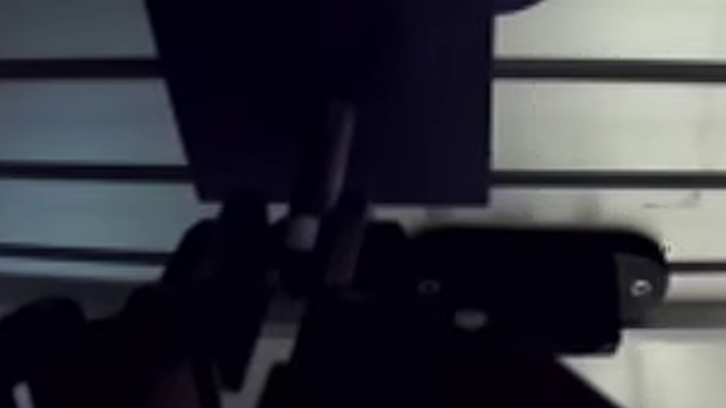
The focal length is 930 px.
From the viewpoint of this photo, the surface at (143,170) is 13.5 inches away.
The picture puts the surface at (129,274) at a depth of 15.3 inches.
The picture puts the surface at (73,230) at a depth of 14.4 inches.
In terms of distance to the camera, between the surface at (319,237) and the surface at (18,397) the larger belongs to the surface at (319,237).
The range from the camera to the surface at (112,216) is 14.0 inches.
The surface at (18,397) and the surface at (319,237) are 2.4 inches apart.
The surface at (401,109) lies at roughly 8.1 inches from the camera.
